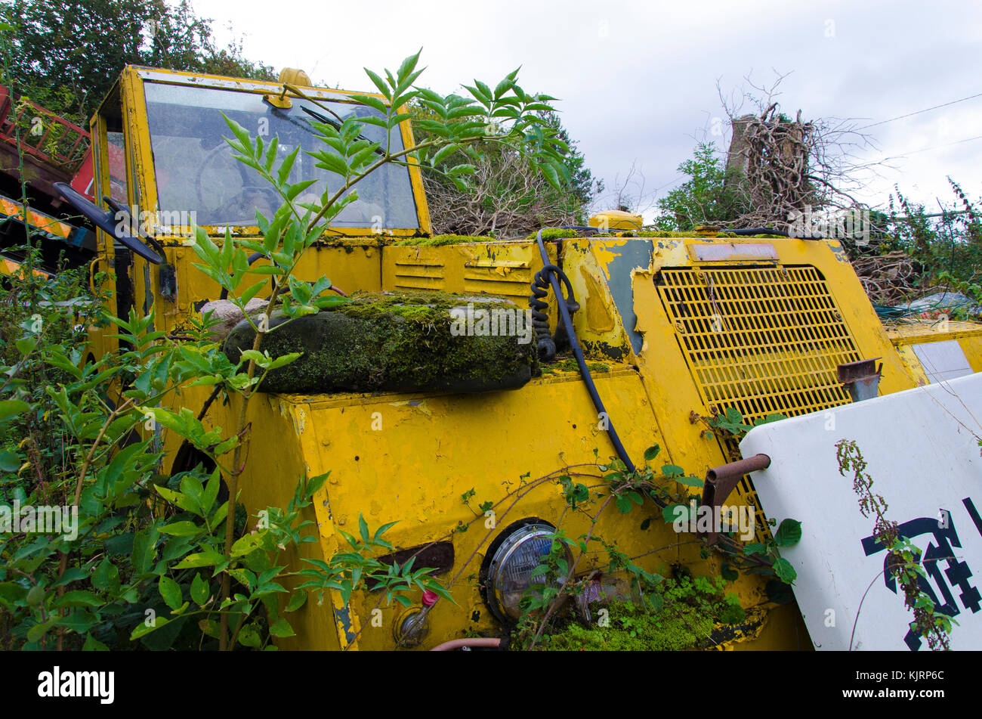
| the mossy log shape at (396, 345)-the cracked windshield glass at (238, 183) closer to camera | mossy log shape |
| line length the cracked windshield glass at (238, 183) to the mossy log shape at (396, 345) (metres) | 1.406 |
